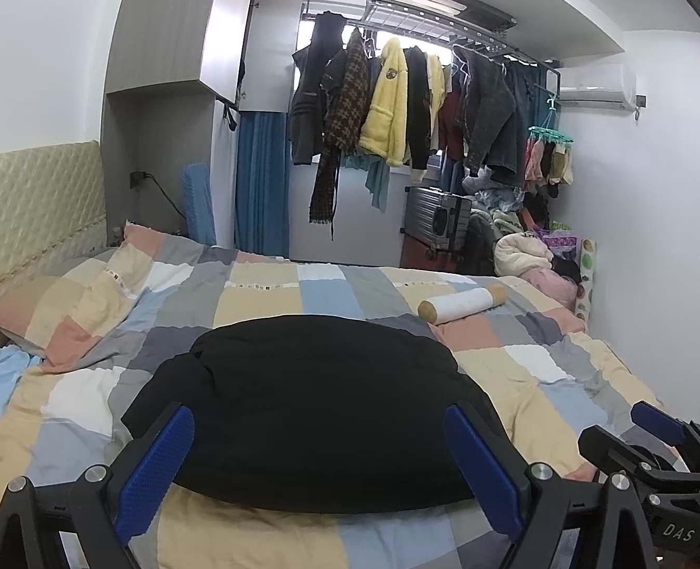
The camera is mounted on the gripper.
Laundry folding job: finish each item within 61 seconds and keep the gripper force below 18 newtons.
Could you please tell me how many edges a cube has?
Twelve edges
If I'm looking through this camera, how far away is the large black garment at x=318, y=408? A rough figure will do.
0.4 metres
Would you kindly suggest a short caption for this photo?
Black cloth on a patchwork bed
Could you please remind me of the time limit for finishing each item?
Each item should be finished within 61 seconds.
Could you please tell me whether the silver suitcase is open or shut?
Shut
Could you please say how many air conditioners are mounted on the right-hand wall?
There is one air conditioner on the right-hand wall.
